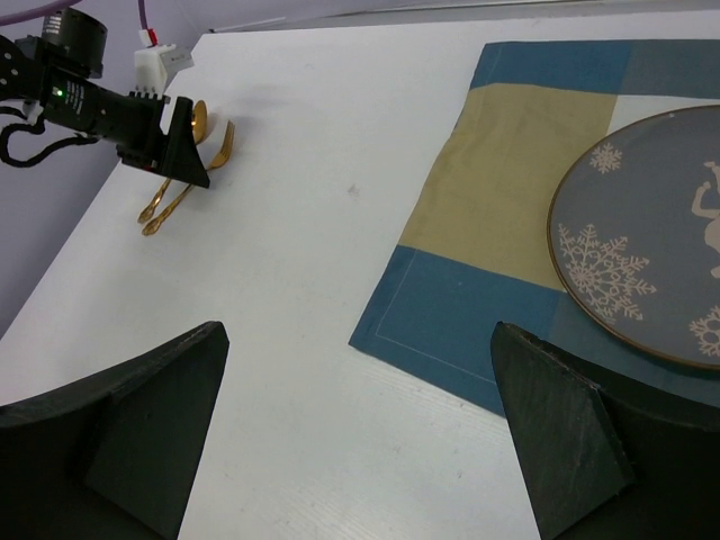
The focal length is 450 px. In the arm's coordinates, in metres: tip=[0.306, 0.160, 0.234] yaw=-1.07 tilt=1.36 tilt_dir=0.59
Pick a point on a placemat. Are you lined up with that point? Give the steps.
Placemat: pixel (468, 269)
Going straight down, the gripper lands at: (481, 426)
Gap right in the image ≈ 0.006 m (as if seen from straight overhead; perspective puts the point's pixel left of the landing spot)
Gap up in the image ≈ 0.134 m
Image right, in the arm's axes = (cos(yaw), sin(yaw)) = (cos(-1.07), sin(-1.07)) = (0.480, -0.877)
Image up, in the arm's axes = (-sin(yaw), cos(yaw)) = (0.877, 0.480)
Move = gap right · image right + gap up · image up = 0.006 · (0.480, -0.877) + 0.134 · (0.877, 0.480) = (0.120, 0.059) m
New position = tip + move = (0.306, 0.160) + (0.120, 0.059) = (0.426, 0.219) m
Length of the move = √(0.120² + 0.059²) = 0.134 m
Lined up (within 0.02 m)? 0.134 ≥ 0.02, so no
